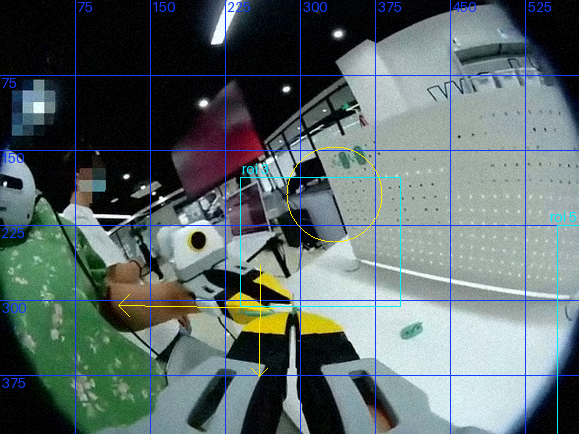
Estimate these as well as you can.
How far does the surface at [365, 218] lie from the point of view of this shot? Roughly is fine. roughly 19 inches
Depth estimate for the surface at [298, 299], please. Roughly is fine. roughly 21 inches
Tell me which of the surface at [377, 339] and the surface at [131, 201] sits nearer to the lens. the surface at [377, 339]
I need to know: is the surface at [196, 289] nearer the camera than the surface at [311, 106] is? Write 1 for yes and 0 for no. 1
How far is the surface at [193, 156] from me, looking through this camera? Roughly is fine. roughly 32 inches
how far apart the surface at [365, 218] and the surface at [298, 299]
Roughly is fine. roughly 12 inches
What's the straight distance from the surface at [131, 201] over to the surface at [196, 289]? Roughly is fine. roughly 243 inches
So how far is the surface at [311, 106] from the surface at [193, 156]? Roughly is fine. roughly 159 inches
